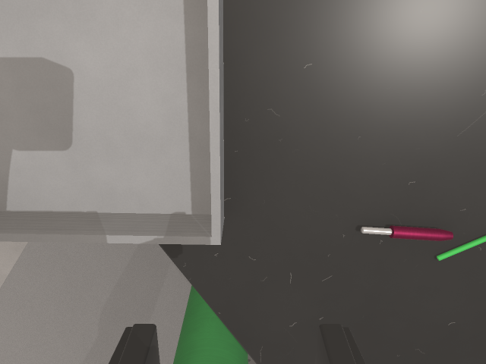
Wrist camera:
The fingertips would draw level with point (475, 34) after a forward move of 120 millimeters.
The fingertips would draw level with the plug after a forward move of 110 millimeters.
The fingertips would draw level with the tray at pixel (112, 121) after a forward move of 119 millimeters.
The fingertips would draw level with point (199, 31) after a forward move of 119 millimeters.
